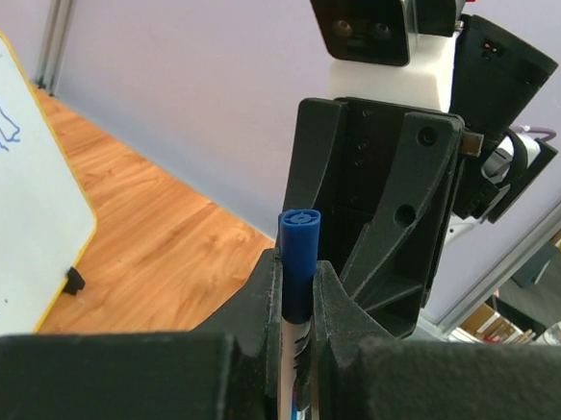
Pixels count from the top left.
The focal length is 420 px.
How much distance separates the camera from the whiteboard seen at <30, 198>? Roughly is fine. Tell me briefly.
47 cm.
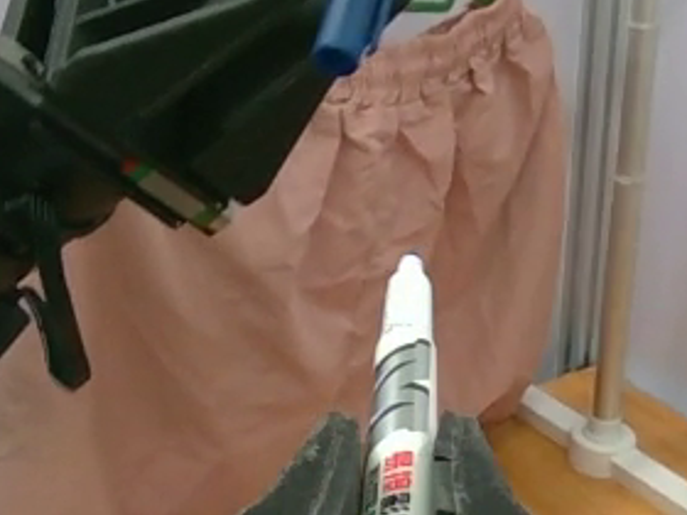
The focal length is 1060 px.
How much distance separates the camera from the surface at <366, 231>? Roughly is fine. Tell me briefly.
67 cm.
